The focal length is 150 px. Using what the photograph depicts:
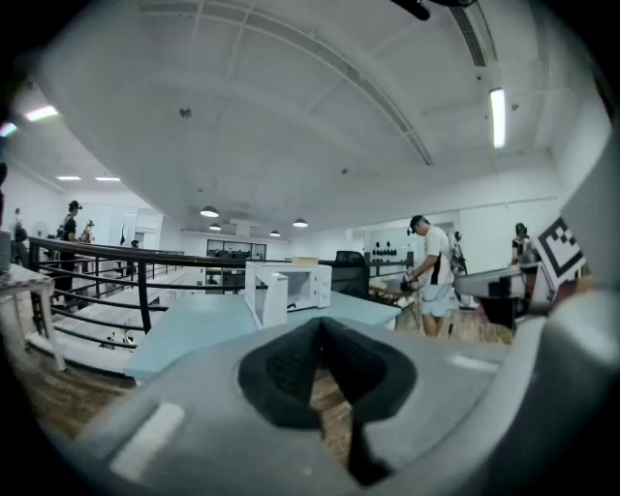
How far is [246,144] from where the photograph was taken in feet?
8.780

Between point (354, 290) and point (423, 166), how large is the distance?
3843 millimetres

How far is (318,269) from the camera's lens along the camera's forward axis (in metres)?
0.904

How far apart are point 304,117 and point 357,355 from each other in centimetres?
326.6

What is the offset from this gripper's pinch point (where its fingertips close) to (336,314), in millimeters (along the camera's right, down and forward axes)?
(120, 366, 727)

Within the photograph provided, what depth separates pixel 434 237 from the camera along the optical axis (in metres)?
1.364

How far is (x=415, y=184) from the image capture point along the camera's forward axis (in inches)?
128.59

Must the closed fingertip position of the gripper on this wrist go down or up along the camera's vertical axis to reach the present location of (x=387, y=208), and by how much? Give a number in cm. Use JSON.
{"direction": "up", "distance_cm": 108.0}

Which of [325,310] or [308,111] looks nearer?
[325,310]

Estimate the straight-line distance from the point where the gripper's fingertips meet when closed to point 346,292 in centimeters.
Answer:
156.8

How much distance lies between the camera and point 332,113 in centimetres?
214.5

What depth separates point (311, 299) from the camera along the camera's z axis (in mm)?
879

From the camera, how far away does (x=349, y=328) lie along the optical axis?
8.9cm

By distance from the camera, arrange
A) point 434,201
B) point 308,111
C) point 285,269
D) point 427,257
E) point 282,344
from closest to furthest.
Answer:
point 282,344 < point 285,269 < point 427,257 < point 308,111 < point 434,201

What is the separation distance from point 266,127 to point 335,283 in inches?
121.25

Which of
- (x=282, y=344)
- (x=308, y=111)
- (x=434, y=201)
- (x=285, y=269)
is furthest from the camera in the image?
(x=434, y=201)

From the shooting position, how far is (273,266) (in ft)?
2.527

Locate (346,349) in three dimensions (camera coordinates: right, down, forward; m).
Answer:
(0.019, 0.063, 0.077)

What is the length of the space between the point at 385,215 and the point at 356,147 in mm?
1947

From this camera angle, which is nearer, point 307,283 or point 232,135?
point 307,283

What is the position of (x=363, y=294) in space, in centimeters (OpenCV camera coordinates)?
(54.7, 56.3, 157.3)

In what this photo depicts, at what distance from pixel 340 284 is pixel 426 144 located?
3.484 m

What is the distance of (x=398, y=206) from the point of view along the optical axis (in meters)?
3.600

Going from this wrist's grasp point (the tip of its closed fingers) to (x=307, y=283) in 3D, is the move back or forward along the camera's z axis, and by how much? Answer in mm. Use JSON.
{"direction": "forward", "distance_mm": 768}

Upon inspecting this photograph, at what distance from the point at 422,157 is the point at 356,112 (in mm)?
1953

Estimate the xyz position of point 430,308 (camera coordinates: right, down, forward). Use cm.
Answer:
(134.3, 73.9, 137.5)

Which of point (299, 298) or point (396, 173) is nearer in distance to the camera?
point (299, 298)
